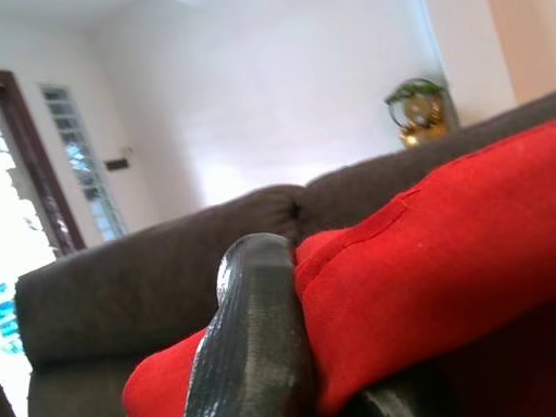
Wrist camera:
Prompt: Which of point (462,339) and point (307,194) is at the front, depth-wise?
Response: point (462,339)

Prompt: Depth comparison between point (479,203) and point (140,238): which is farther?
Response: point (140,238)

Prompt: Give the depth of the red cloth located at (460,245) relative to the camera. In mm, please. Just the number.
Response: 54

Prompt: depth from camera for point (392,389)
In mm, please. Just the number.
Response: 51

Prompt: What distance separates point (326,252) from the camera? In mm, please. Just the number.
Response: 64

